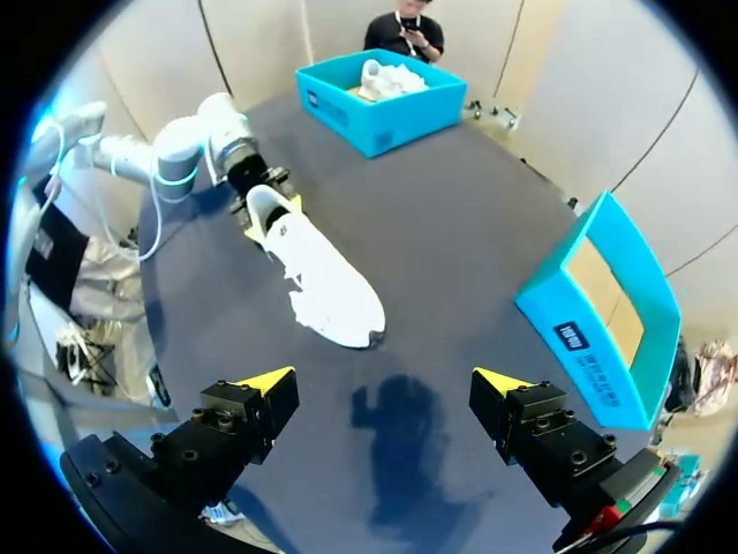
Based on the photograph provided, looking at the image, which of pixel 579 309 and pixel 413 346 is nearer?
pixel 579 309

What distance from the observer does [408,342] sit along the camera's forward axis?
0.357m

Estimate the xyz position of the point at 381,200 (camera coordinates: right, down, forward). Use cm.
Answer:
(-0.8, -15.9, 44.5)

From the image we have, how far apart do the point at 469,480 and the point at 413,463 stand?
0.104 m

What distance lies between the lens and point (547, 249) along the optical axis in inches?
16.36

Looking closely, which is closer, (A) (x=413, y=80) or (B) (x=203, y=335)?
(B) (x=203, y=335)

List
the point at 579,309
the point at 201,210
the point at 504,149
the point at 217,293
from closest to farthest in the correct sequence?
1. the point at 579,309
2. the point at 217,293
3. the point at 201,210
4. the point at 504,149

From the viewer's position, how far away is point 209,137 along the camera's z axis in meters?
0.315

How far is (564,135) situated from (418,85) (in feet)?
4.099

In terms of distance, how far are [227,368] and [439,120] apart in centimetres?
70.6

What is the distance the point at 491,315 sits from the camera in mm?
370

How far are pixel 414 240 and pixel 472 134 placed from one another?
1.283ft

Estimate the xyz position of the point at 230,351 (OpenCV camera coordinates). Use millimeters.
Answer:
(-266, 116, 344)

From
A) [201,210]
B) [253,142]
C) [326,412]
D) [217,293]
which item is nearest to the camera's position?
[326,412]

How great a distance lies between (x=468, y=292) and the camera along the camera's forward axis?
15.12 inches

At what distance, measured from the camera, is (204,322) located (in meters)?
0.358

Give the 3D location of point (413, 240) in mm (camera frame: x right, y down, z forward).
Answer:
(48, -75, 415)

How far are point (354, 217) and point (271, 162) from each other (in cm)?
28.7

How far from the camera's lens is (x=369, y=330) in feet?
1.006

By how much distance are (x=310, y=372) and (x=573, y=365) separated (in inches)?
17.06

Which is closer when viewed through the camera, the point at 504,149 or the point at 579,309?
the point at 579,309

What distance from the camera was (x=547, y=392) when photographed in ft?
0.231

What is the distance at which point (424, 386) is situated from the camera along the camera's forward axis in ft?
1.095
